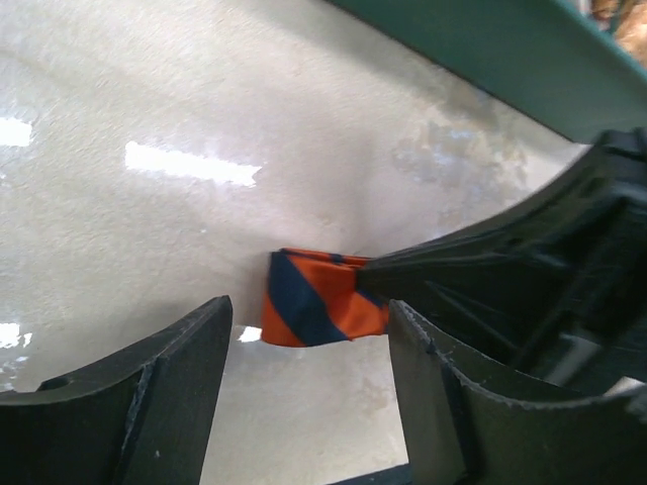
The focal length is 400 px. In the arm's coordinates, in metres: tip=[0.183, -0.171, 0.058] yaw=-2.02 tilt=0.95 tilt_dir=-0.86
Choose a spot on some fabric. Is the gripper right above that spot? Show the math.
Fabric: pixel (315, 305)
Where the gripper would land: (280, 302)
Offset right in the image ≈ 0.015 m
Offset up in the image ≈ -0.002 m
Image right, in the arm's axes = (cos(yaw), sin(yaw)) = (cos(-2.02), sin(-2.02)) = (-0.434, -0.901)
Image up, in the arm's axes = (-sin(yaw), cos(yaw)) = (0.901, -0.434)
Move = offset right · image right + offset up · image up = 0.015 · (-0.434, -0.901) + (-0.002) · (0.901, -0.434) = (-0.008, -0.013) m
Target = tip + move = (0.183, -0.171) + (-0.008, -0.013) = (0.175, -0.184) m
Length of the move = √((-0.008)² + (-0.013)²) = 0.015 m
Lined up (within 0.02 m)? 0.015 < 0.02, so yes
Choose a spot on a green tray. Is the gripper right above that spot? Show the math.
Green tray: pixel (531, 53)
Where the gripper would land: (280, 302)
Offset right in the image ≈ 0.125 m
Offset up in the image ≈ 0.126 m
Image right, in the arm's axes = (cos(yaw), sin(yaw)) = (cos(-2.02), sin(-2.02)) = (-0.434, -0.901)
Image up, in the arm's axes = (-sin(yaw), cos(yaw)) = (0.901, -0.434)
Move = offset right · image right + offset up · image up = 0.125 · (-0.434, -0.901) + 0.126 · (0.901, -0.434) = (0.059, -0.167) m
Target = tip + move = (0.183, -0.171) + (0.059, -0.167) = (0.242, -0.338) m
Length of the move = √(0.059² + (-0.167)²) = 0.177 m
Lined up (within 0.02 m)? 0.177 ≥ 0.02, so no
